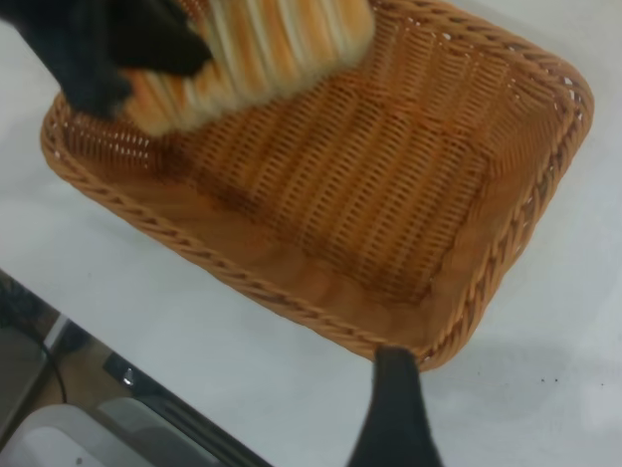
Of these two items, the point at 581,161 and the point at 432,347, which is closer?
the point at 432,347

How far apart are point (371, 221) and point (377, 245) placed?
17 millimetres

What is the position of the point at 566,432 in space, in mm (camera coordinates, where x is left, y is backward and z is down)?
(-162, -388, 126)

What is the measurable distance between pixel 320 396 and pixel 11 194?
0.290m

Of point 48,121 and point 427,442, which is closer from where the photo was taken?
point 427,442

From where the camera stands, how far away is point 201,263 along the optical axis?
35.8 cm

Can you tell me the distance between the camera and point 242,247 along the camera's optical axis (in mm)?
391

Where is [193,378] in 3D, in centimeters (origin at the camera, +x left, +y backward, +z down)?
(8.4, -43.1, 10.4)

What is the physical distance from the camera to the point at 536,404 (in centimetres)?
39.4

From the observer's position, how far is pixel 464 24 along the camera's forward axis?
0.364 meters

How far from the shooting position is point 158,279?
0.449m

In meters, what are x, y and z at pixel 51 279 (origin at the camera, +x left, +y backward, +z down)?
(0.198, -0.462, 0.035)

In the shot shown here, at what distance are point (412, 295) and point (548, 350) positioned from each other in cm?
9.4

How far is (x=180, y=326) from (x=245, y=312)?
1.93 inches

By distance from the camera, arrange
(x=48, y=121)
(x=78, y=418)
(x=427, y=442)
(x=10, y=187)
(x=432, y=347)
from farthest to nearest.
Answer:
(x=78, y=418) > (x=10, y=187) > (x=48, y=121) > (x=432, y=347) > (x=427, y=442)

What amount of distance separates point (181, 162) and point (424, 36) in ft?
0.641

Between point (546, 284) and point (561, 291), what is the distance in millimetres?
10

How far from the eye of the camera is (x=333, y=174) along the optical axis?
0.432 m

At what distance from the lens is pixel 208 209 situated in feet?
1.411

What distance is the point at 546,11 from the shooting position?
1.461 ft

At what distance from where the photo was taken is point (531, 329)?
404mm

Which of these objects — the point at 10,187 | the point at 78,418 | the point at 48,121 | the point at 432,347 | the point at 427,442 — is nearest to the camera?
the point at 427,442

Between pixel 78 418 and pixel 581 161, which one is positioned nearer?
pixel 581 161
